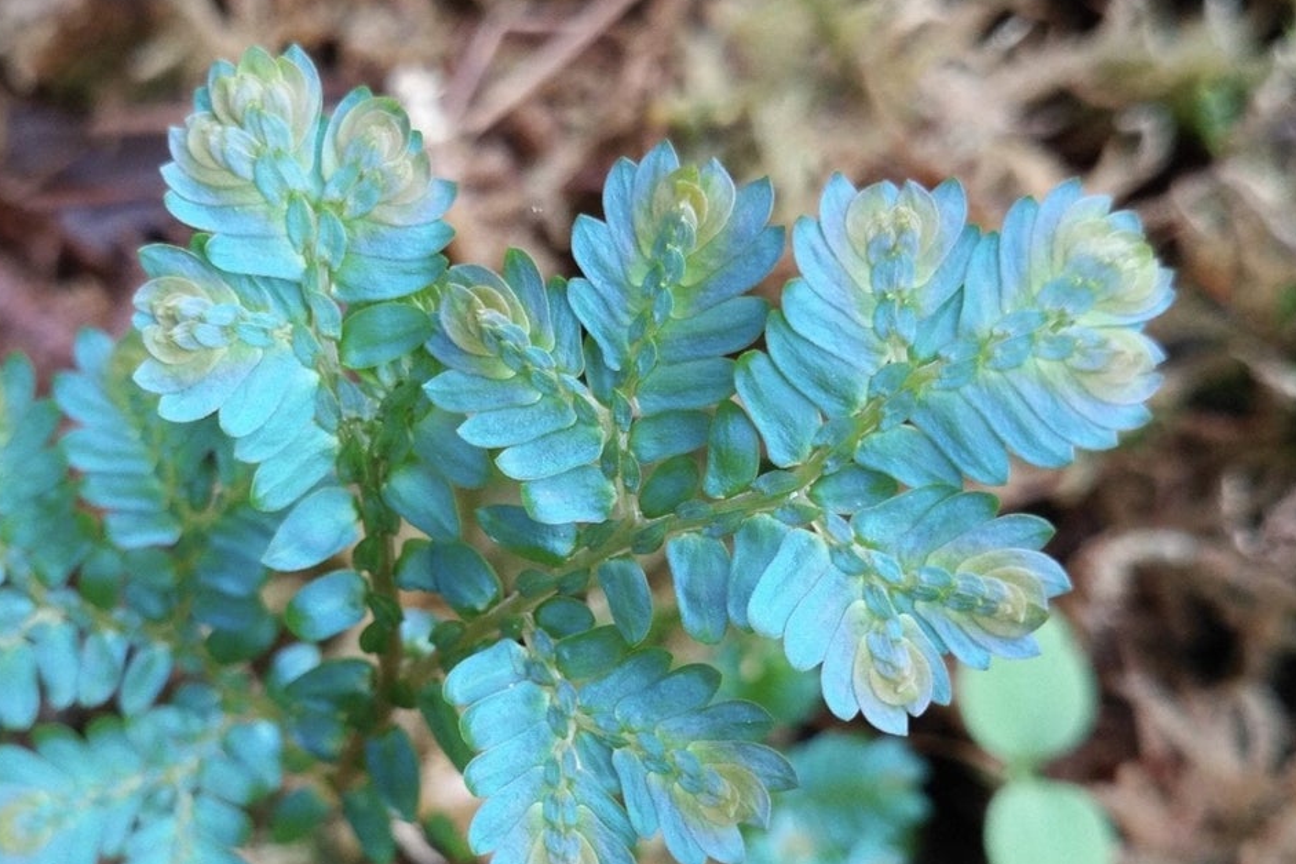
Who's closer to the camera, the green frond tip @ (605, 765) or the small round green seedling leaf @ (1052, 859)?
The green frond tip.

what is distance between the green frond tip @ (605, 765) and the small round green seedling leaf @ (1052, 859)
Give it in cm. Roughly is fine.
5 centimetres.

